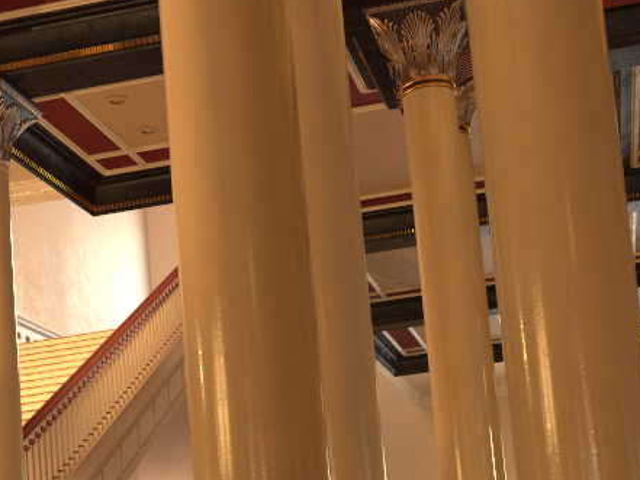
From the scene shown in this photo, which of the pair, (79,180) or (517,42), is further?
(79,180)

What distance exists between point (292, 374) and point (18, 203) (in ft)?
31.0

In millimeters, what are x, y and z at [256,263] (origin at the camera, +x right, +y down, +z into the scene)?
(-158, 63, 3228)

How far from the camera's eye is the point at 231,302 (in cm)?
320

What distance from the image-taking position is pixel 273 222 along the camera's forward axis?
328 cm

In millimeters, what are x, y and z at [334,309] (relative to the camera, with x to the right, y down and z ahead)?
(50, 224, 4024)

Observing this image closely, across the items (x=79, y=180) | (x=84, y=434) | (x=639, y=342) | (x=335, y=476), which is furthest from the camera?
(x=84, y=434)

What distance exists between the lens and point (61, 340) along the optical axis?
58.7 ft

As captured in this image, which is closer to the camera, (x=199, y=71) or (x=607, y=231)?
(x=607, y=231)

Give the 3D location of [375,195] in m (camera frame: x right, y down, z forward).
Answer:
(0.56, -0.43, 12.99)

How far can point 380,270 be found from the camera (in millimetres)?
15688

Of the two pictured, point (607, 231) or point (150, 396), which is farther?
point (150, 396)

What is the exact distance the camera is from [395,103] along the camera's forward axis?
10.1 metres

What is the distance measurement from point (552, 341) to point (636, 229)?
40.9 ft

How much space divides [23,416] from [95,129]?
17.4 feet

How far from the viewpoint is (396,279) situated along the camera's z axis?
52.9 ft

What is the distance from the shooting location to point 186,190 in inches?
132

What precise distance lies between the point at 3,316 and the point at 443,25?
3511 mm

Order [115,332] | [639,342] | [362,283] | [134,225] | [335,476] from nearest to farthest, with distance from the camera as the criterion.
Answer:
[639,342], [335,476], [362,283], [115,332], [134,225]

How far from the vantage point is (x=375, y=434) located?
398 centimetres

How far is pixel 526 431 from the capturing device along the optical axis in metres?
2.99

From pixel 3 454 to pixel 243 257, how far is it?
18.9ft

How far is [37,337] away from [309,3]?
58.4 ft
